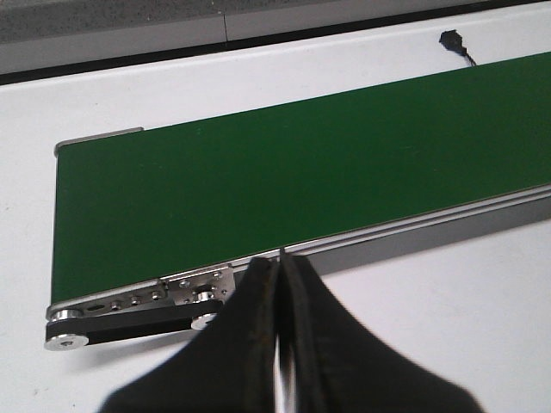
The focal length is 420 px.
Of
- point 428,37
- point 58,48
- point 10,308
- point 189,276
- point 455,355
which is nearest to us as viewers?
point 189,276

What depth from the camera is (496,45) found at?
566 millimetres

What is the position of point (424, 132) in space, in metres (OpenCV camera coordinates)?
(0.135, -0.050, 0.386)

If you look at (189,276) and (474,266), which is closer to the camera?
(189,276)

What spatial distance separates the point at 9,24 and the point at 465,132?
0.495 metres

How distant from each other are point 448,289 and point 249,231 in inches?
7.28

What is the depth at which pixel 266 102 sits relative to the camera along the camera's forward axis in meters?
0.508

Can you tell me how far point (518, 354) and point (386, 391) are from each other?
346mm

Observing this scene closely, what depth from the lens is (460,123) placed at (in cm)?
39.1

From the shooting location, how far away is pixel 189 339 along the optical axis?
0.349m

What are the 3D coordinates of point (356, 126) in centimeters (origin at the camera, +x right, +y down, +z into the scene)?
(7.5, -5.6, 39.2)

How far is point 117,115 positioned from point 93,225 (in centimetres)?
20.4

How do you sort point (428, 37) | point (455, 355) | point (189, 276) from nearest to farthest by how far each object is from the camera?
point (189, 276) < point (455, 355) < point (428, 37)

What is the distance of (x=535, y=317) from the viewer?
1.167 feet

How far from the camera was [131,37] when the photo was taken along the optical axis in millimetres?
524

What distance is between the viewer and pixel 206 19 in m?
0.526

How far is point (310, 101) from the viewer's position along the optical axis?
1.350 ft

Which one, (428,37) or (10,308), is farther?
(428,37)

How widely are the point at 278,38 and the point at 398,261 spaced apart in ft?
1.134

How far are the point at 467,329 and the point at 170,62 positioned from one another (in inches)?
17.85

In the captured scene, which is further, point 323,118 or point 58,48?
point 58,48

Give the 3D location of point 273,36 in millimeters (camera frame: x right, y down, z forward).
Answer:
(-4, -204, 571)

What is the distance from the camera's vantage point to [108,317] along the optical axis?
299 millimetres
